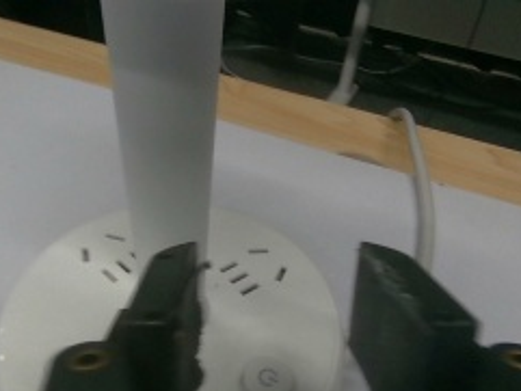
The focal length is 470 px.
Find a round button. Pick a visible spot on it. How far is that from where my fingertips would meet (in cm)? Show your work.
Where the fingertips would meet: pixel (267, 286), depth ≈ 11.2 cm
Round button: pixel (266, 379), depth ≈ 14.4 cm
Forward = object depth - fingertip depth = 14.4 - 11.2 = 3.2 cm
Right of the fingertips ≈ 0.2 cm
Down from the fingertips ≈ 3.0 cm
Distance = √(forward² + right² + down²) = √(3.2² + 0.2² + 3.0²) = 4.4 cm
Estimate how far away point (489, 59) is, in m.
1.769
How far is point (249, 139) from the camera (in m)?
0.292
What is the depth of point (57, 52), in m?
0.395
